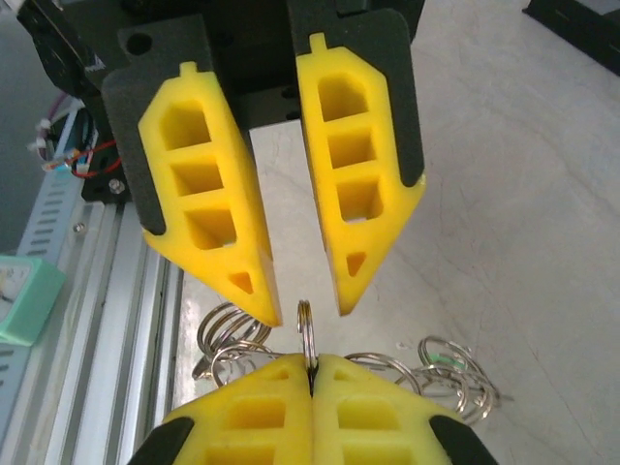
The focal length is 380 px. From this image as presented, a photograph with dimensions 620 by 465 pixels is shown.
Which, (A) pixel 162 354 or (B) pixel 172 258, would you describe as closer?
(B) pixel 172 258

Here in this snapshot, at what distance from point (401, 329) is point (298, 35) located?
0.236 meters

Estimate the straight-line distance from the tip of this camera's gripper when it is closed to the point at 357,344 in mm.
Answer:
190

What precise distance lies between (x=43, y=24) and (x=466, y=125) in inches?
14.76

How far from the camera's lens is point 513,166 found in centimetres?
35.5

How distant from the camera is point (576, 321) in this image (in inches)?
10.80

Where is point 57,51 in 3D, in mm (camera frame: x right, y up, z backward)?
(-188, 138, -285)

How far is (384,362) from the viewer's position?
259mm

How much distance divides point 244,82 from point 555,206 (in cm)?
31.6

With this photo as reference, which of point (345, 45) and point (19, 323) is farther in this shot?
point (19, 323)

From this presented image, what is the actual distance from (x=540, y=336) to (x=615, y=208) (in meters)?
0.147

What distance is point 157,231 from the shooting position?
88mm

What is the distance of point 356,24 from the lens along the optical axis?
0.280 feet

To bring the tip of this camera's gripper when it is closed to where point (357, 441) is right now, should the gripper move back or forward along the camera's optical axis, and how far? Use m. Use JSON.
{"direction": "back", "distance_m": 0.035}

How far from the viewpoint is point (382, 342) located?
0.274 m

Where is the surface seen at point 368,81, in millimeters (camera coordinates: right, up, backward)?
(14, 35, -86)

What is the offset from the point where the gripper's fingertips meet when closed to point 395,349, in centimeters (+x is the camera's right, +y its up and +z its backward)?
(6.3, -4.7, -17.8)

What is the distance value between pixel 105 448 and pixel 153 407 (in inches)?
1.42

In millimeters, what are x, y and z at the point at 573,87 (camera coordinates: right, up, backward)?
(291, 158, -408)

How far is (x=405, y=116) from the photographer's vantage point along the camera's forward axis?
8.8 cm

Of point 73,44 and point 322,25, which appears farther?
point 73,44

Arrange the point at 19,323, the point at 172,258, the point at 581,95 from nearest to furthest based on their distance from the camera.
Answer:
1. the point at 172,258
2. the point at 19,323
3. the point at 581,95

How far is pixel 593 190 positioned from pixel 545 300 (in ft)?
0.417

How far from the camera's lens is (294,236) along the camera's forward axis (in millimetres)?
326

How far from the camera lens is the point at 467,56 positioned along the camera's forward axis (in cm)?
44.7

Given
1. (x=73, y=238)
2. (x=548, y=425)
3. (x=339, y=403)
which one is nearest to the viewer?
(x=339, y=403)

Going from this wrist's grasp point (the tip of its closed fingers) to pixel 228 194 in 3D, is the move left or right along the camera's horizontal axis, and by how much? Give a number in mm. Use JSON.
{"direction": "left", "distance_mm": 19}
